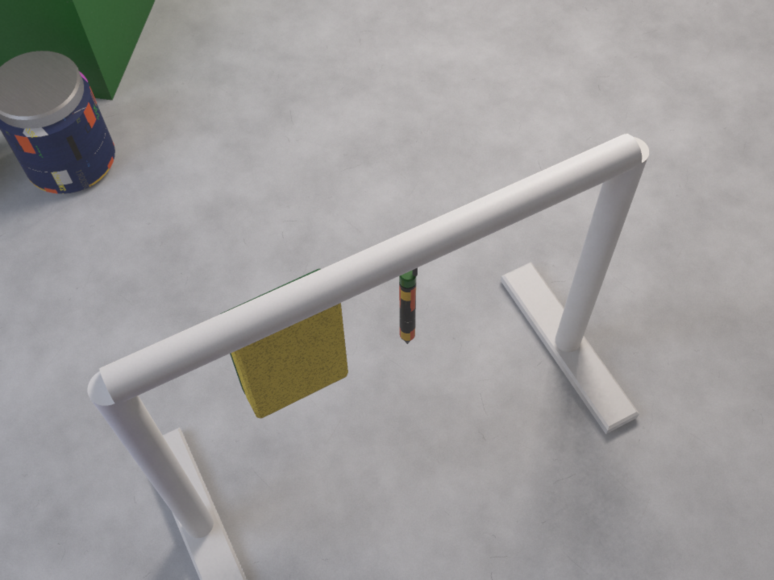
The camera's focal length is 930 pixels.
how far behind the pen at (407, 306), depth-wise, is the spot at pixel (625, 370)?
around 7.8 inches
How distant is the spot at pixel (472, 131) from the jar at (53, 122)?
around 14.9 inches
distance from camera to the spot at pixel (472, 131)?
around 35.2 inches
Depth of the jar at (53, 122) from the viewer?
around 30.9 inches
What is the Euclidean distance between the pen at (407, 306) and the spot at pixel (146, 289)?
around 13.0 inches
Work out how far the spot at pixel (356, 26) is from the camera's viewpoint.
around 38.1 inches
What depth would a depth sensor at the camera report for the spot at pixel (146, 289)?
around 31.9 inches
